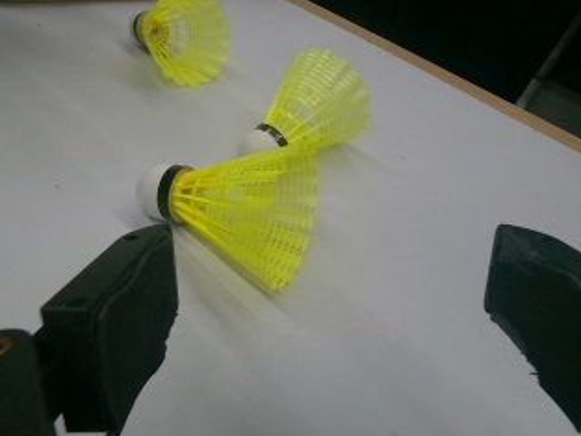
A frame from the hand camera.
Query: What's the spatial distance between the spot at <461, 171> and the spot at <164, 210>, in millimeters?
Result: 214 millimeters
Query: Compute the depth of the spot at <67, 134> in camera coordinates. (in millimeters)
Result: 227 millimeters
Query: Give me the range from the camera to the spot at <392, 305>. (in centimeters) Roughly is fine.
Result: 19 centimeters
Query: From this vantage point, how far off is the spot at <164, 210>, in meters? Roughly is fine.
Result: 0.18 meters
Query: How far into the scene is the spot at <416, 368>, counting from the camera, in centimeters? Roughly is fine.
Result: 17 centimeters
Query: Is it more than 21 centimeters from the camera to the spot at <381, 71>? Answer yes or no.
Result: yes
